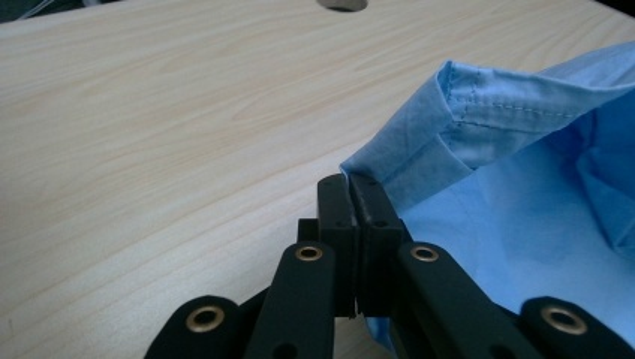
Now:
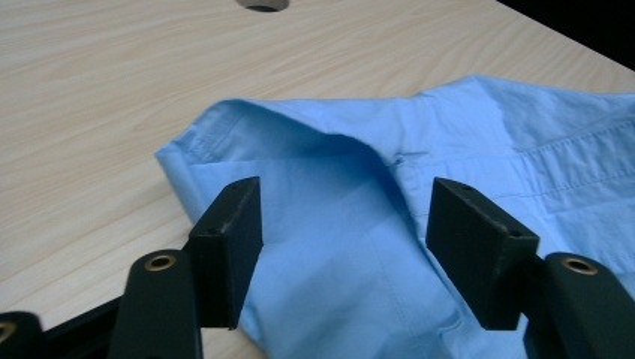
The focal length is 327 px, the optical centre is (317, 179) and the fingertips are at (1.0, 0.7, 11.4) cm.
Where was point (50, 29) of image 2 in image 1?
[159, 29]
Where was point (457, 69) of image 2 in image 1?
[544, 67]
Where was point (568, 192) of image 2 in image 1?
out of view
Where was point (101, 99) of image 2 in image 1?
[204, 90]
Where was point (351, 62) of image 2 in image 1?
[432, 60]
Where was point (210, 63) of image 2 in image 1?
[297, 60]
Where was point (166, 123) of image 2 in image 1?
[261, 113]
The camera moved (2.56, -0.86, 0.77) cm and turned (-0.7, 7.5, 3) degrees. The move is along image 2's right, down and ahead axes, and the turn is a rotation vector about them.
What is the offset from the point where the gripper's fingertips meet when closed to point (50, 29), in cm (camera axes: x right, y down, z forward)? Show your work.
In image 1: (159, 29)
Lens distortion: small
Without the rotation = (159, 29) rotated by (0.7, -7.5, -3) degrees = (92, 22)
Parallax in x = 92 − 50 = 42 px
Pixels from centre = 92 − 317 = -225 px
Depth = (focal length × move right − pixels from centre × move ahead) / parallax = (327 × 2.56 − (-225) × 0.77) / 42 = (837.12 − (-173.25)) / 42 = 1010.37 / 42 = 24.1 cm
Right of the camera ≈ -20.0 cm
Down from the camera ≈ -11.2 cm
From the fingertips = (right, down, depth) − fingertips = (-20.0, -11.2, 24.1) − (1.0, 0.7, 11.4) = (-21.0, -11.9, 12.7) cm
Between the fingers? no
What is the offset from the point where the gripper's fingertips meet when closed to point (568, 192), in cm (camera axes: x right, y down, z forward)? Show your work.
In image 1: out of view, so can't triangulate
Estimated depth ≈ 19.3 cm
Right of the camera ≈ 15.0 cm
Down from the camera ≈ 0.8 cm
From the fingertips = (right, down, depth) − fingertips = (15.0, 0.8, 19.3) − (1.0, 0.7, 11.4) = (14.0, 0.1, 7.9) cm
Between the fingers? no
